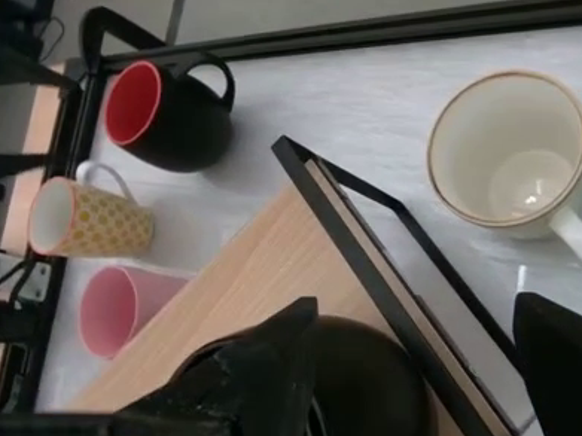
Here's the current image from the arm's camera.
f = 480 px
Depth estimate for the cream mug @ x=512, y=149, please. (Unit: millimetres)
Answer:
349 millimetres
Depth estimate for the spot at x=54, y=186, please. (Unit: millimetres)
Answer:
555 millimetres
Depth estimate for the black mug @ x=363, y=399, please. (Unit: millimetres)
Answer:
164 millimetres
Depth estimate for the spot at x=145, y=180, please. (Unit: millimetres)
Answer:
626 millimetres
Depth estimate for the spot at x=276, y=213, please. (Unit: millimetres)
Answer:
309 millimetres
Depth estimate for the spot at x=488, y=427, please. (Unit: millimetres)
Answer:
193 millimetres
